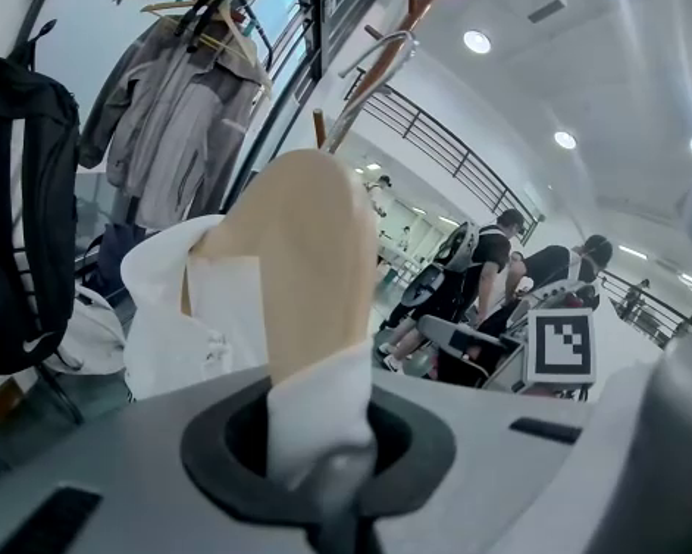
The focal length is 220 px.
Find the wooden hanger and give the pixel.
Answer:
[312,265]

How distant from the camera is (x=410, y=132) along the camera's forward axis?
4.371 meters

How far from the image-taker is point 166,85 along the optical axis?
422 mm

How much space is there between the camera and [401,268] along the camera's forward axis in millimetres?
5388

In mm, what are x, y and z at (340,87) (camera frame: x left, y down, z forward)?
(-7, -3391, 3197)

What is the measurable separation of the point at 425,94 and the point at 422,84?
0.242m

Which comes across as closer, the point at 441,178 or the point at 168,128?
the point at 168,128

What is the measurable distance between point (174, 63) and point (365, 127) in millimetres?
4600

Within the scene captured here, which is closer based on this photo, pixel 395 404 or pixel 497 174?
pixel 395 404

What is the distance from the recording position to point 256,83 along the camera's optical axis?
0.565m

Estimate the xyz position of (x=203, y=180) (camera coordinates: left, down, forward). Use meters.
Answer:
(0.523, -0.357, 0.670)

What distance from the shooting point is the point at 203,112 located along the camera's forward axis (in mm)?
540

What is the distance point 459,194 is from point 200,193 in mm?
5824

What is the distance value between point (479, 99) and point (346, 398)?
21.330 ft

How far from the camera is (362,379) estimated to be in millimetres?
75

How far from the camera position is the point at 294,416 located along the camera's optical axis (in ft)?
0.225

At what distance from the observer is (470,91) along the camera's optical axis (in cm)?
388.5

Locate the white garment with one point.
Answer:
(172,324)

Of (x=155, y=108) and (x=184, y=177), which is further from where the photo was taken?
(x=184, y=177)
